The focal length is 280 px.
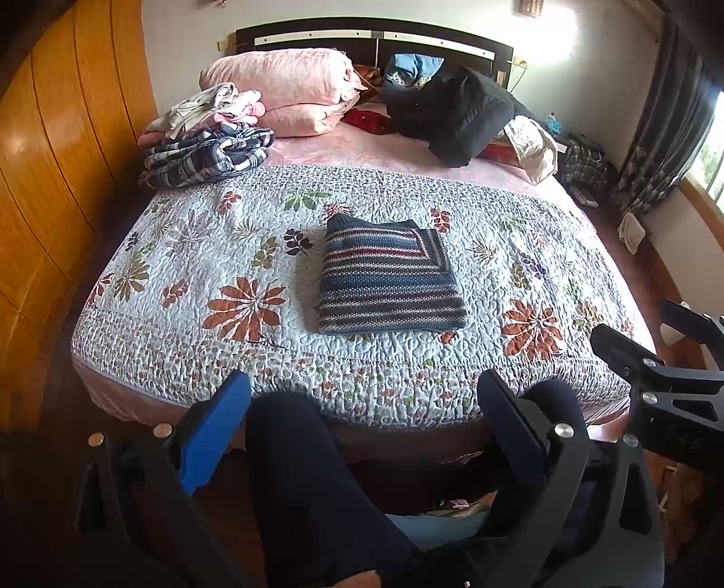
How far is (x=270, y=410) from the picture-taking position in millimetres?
370

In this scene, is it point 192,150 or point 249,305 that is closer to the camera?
point 249,305

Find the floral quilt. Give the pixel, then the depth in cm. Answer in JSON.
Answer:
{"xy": [189, 272], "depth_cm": 56.5}

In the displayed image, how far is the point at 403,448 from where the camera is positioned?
0.580 m

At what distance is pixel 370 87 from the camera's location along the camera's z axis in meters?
1.185

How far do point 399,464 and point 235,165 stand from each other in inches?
41.75

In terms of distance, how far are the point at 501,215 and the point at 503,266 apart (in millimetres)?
230

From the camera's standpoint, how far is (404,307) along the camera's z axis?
1.626 ft

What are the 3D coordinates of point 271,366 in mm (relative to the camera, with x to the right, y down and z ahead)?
(-157, 115, 436)

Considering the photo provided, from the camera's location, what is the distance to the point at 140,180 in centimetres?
77.5

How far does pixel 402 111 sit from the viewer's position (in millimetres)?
1039

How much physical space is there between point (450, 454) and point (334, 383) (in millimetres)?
468

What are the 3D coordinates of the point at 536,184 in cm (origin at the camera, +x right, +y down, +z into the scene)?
(70.4, -46.4, 90.6)

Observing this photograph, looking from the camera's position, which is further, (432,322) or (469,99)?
(469,99)

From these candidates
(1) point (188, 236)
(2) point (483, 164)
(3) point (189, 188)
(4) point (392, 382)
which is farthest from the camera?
(2) point (483, 164)

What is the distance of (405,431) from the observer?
0.489 metres

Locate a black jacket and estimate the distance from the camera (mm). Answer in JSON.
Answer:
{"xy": [453, 113], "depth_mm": 809}

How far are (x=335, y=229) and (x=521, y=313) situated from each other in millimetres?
455

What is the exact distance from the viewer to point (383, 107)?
1.203 metres
